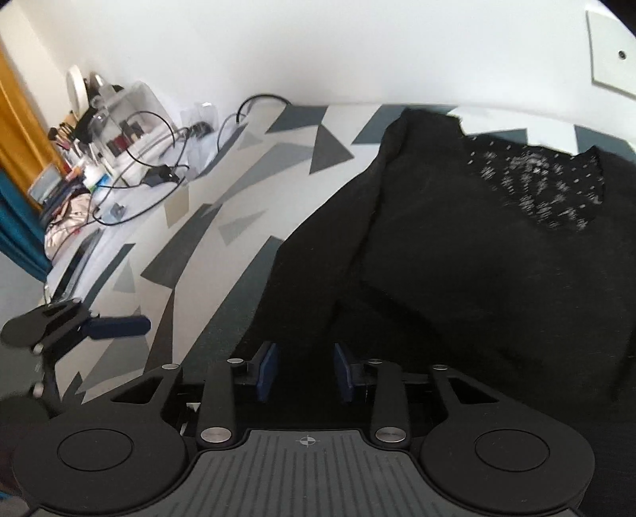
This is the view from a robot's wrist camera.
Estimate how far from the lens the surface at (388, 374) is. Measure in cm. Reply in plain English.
The depth is 8.7 centimetres.
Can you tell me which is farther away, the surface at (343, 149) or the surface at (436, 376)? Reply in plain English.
I'd go with the surface at (343, 149).
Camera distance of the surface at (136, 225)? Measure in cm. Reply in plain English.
Its depth is about 48.7 centimetres.
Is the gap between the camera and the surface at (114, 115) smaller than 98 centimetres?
Yes.
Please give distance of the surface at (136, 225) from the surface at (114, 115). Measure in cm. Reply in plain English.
43.7 centimetres or so.
